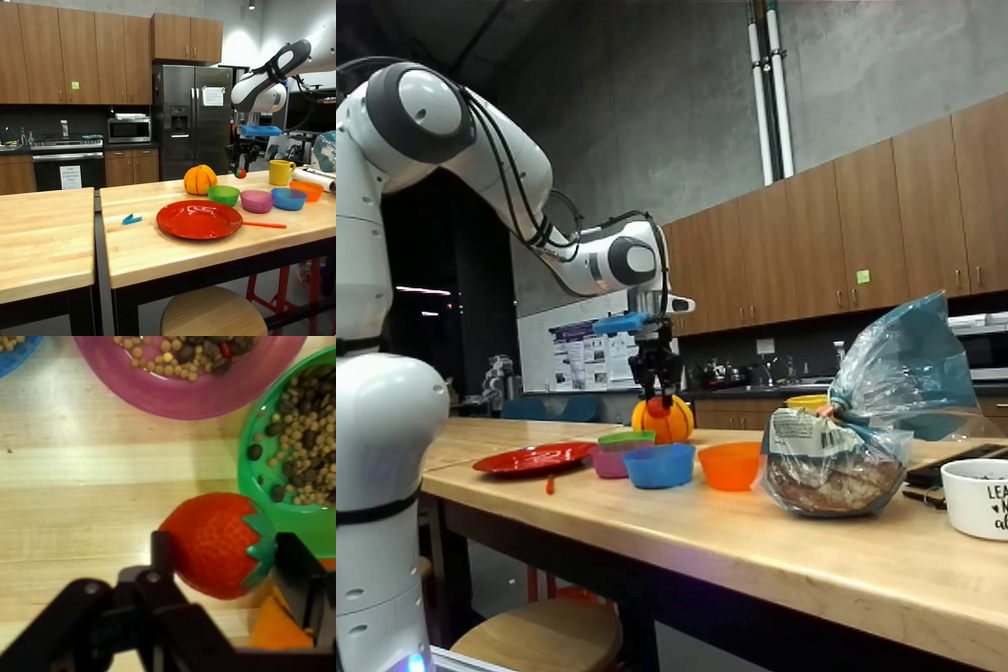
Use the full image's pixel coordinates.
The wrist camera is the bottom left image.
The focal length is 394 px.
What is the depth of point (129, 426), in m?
0.24
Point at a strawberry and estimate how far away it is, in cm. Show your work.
Pixel: (212, 547)
Edges: (202, 495), (241, 595)
Span in pixels = √((241 − 202)² + (595 − 495)²) = 107 px
Real span ≈ 4.3 cm
Distance from the camera = focal length × real span / span in pixels = 394 × 4.3 / 107 = 15.8 cm
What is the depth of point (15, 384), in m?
0.23
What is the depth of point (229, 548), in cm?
14.8
